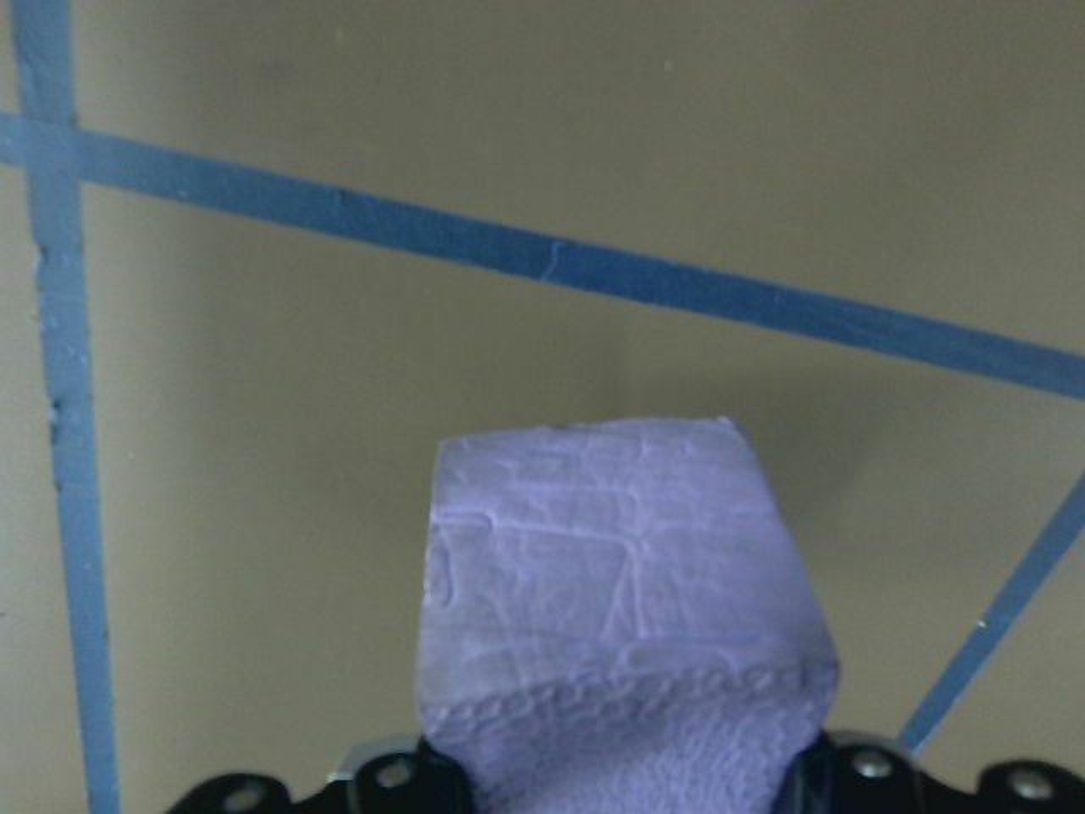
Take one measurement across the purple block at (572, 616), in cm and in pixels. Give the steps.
Real size ≈ 5.8 cm
Edge pixels: (422, 616), (821, 616)
Apparent size = 821 − 422 = 399 px
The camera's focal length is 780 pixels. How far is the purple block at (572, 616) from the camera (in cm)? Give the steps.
Distance = focal length × real size ÷ apparent size = 780 × 5.8 ÷ 399 = 11.3 cm
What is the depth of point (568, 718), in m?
0.110
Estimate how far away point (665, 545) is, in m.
0.125
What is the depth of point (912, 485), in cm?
19.0
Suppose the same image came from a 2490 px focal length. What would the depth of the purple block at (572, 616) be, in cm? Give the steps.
Distance = focal length × real size ÷ apparent size = 2490 × 5.8 ÷ 399 = 36.2 cm
